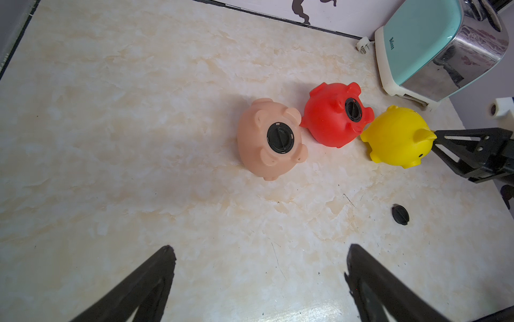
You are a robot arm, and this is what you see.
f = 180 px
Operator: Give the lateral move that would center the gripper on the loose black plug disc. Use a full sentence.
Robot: The lateral shift required before the jaws line up with the loose black plug disc is 299 mm to the right.
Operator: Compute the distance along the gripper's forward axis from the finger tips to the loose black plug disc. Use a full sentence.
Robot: The fingertips would draw level with the loose black plug disc after a forward move of 224 mm.
